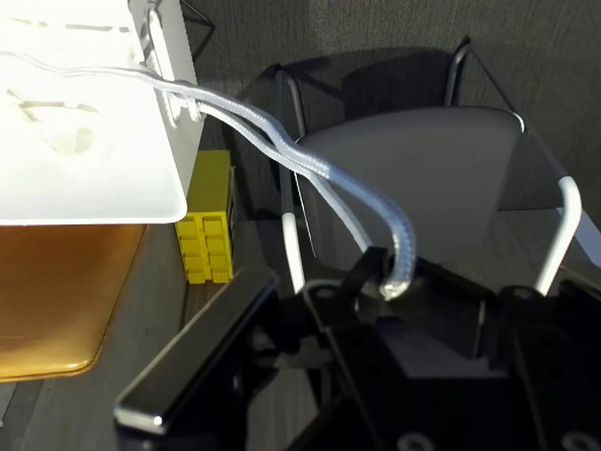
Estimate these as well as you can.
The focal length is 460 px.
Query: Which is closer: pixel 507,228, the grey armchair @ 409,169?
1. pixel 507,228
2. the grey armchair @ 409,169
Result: 2
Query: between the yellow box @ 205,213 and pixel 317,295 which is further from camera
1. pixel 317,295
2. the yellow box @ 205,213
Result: 2
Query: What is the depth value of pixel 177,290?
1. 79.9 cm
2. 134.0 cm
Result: 2
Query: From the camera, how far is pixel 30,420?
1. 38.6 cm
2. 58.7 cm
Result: 2
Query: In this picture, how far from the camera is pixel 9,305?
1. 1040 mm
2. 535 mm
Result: 2
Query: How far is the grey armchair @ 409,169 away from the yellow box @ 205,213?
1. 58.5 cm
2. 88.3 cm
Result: 1
